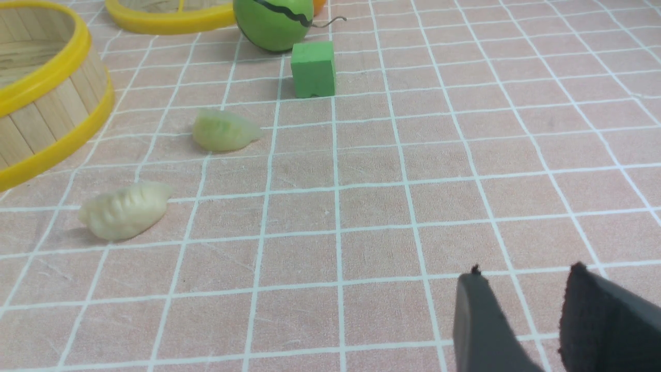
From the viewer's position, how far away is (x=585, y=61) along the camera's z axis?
0.41m

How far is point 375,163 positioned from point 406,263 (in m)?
0.09

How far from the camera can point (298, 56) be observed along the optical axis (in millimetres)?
387

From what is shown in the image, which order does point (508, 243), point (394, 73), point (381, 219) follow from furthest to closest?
point (394, 73)
point (381, 219)
point (508, 243)

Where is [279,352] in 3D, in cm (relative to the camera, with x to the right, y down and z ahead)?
(-3.0, 7.8, 23.3)

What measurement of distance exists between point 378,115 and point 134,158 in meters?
0.19

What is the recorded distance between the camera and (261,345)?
9.31 inches

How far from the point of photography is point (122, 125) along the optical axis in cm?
39.4

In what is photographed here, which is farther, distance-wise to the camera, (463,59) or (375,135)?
(463,59)

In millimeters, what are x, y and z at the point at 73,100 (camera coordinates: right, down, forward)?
(-206, -73, 364)

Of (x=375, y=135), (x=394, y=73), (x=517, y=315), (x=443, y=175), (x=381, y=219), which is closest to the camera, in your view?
(x=517, y=315)

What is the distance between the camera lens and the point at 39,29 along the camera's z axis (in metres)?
0.46

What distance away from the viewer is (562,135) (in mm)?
339

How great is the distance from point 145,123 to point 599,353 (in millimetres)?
382

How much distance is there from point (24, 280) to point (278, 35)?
0.937 feet

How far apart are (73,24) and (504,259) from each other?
1.327 feet

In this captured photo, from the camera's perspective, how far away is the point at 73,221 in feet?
1.03

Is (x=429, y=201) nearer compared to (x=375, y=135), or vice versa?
(x=429, y=201)

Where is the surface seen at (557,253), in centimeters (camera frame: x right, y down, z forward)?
(12.2, 3.3, 26.4)

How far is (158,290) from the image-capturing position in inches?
10.51

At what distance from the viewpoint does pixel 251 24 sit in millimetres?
430

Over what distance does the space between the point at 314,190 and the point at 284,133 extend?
0.242 feet

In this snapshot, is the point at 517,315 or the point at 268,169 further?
the point at 268,169
